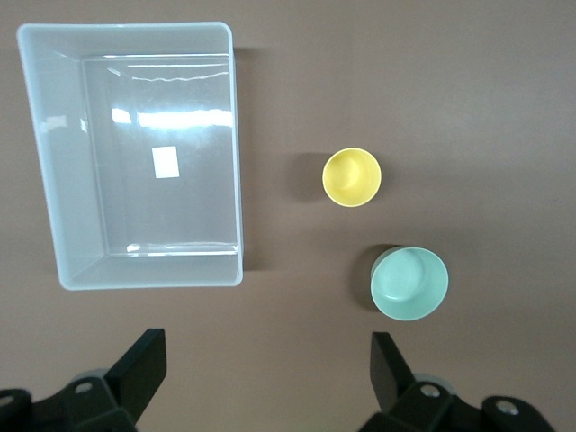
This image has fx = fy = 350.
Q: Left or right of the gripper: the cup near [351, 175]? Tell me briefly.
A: It's right for the cup near [351, 175].
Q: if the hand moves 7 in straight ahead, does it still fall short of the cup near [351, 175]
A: Yes.
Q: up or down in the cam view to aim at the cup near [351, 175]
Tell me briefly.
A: Up.
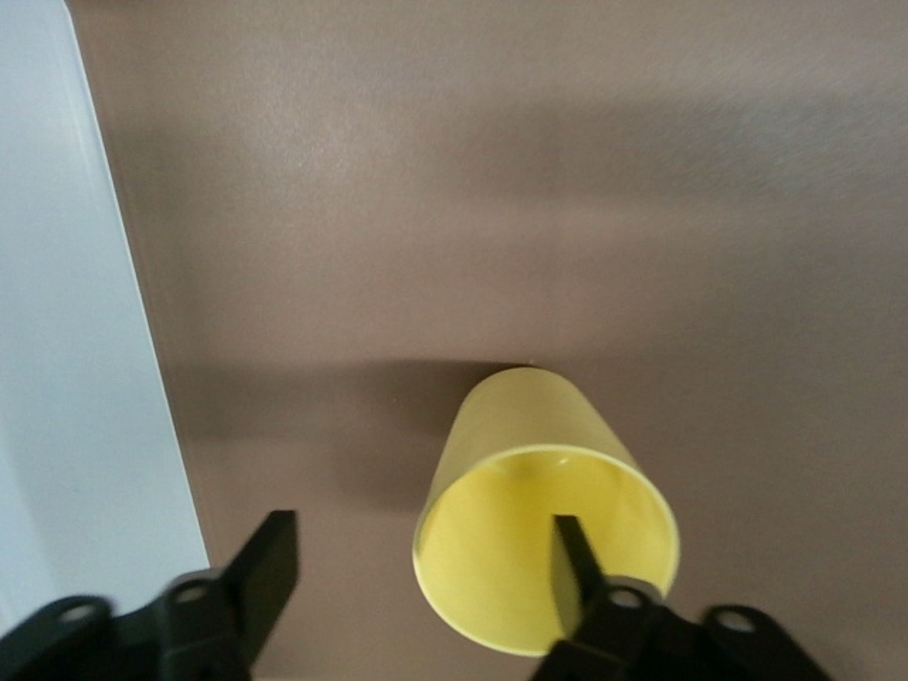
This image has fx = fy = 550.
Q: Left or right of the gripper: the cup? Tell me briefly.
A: It's right for the cup.
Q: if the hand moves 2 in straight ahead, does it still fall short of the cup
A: No.
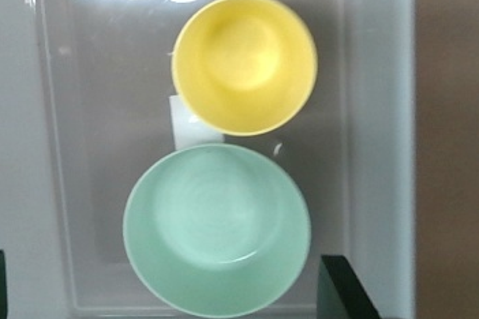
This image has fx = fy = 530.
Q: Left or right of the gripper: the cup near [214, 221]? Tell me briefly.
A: It's right for the cup near [214, 221].
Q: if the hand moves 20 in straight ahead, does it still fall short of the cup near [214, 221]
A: No.
